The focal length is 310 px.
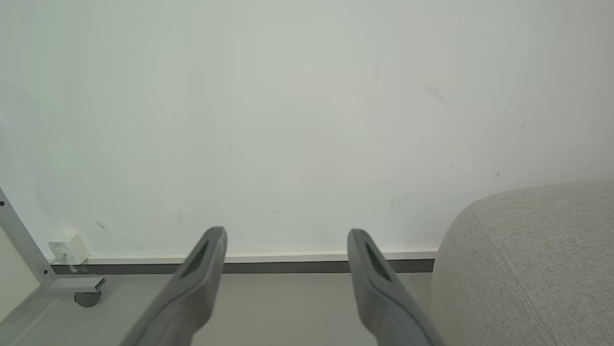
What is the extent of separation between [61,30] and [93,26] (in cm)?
8.2

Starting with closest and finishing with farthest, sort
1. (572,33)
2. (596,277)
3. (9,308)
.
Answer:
(596,277)
(572,33)
(9,308)

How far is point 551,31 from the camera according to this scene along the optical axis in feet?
1.81

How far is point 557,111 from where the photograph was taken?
595mm

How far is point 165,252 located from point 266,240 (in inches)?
12.82

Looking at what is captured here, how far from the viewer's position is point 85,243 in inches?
35.50

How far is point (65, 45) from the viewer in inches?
26.29

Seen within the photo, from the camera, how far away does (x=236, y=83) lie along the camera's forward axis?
65.4cm

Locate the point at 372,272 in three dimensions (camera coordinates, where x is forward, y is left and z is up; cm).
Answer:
(8.4, -1.8, -2.8)

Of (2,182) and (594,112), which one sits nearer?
(594,112)

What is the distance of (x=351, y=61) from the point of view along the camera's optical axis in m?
0.61

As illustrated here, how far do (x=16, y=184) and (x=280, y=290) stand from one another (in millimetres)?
844

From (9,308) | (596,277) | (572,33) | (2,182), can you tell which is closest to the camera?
(596,277)

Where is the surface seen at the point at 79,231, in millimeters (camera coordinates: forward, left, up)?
(883, 702, -174)

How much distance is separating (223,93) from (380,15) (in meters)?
0.33

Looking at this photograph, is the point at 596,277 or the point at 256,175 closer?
the point at 596,277

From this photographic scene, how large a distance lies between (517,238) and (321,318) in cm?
47.1

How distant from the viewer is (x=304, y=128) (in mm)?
673

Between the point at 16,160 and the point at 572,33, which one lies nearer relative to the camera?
the point at 572,33

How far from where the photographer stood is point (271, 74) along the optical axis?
0.64 m

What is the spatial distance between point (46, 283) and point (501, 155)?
119.5cm

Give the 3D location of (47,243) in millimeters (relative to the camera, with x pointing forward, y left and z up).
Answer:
(862, 795, -209)

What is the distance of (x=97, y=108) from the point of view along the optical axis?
0.72 m
